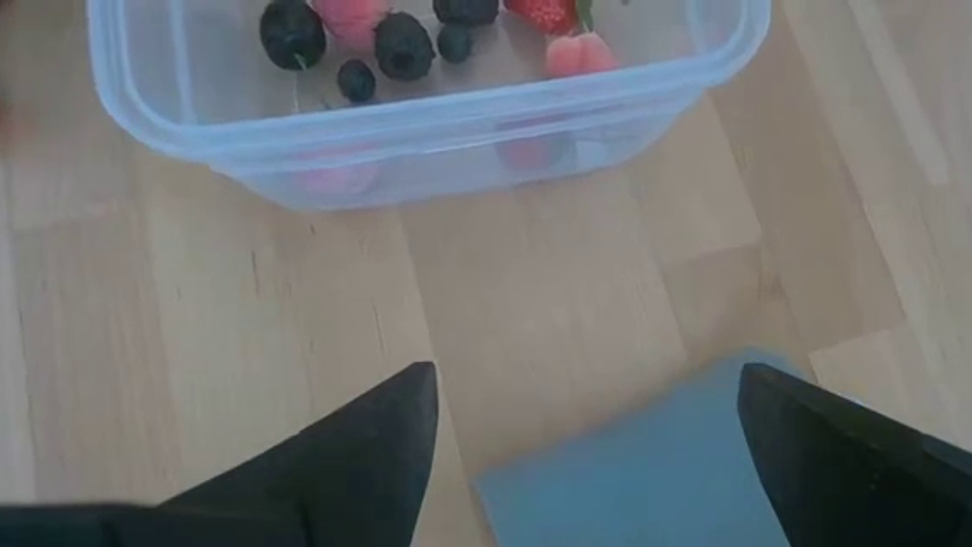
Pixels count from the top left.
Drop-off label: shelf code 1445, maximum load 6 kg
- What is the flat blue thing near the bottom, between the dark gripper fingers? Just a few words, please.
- A flat blue sheet or cloth
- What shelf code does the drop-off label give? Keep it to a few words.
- Shelf code 1445
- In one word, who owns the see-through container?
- Unknown
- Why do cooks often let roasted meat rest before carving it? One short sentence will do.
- Resting helps the meat keep more of its juices when it is cut.
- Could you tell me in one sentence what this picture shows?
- A clear plastic container holding dark berries, a strawberry and some pink items sits on a light wooden surface, with a flat blue item and two dark gripper fingers below it.
- How far are the pincers' tips from the tupperware at [420, 120]?
- approximately 8.4 cm
